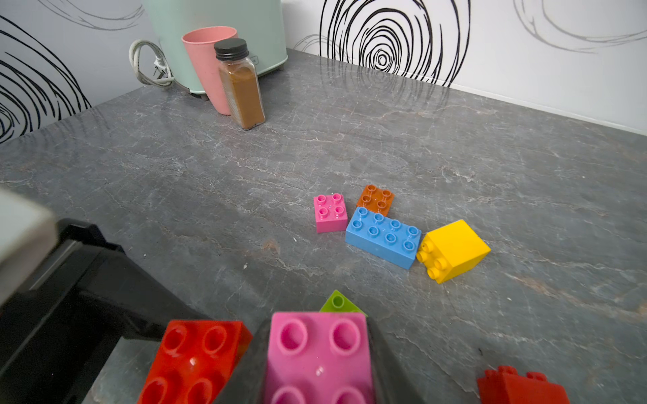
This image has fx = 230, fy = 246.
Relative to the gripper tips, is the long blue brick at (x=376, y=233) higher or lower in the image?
higher
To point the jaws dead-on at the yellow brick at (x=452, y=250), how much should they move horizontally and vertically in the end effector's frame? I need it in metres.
right by 0.109, then down by 0.027
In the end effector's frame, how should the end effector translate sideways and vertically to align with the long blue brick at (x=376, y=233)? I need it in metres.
right by 0.052, then down by 0.028
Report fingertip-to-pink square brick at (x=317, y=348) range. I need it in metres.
0.028
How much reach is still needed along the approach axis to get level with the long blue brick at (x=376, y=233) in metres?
0.109
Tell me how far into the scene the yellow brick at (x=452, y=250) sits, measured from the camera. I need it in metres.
0.183
